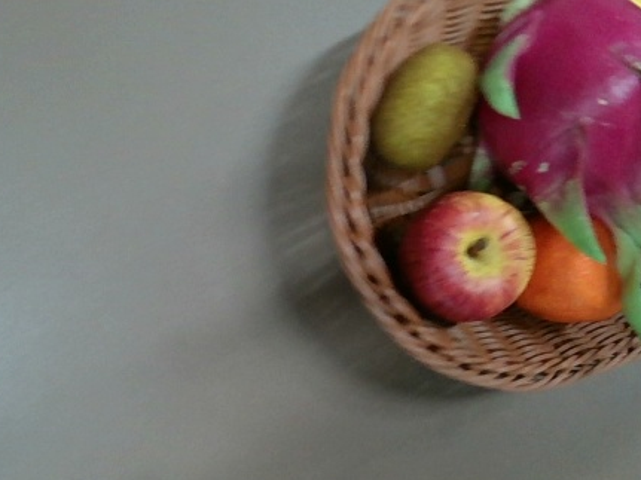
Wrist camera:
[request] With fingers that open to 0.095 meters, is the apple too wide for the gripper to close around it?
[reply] Nope
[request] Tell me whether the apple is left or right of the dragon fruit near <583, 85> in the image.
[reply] left
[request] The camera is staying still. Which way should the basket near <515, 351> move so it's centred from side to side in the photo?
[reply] left
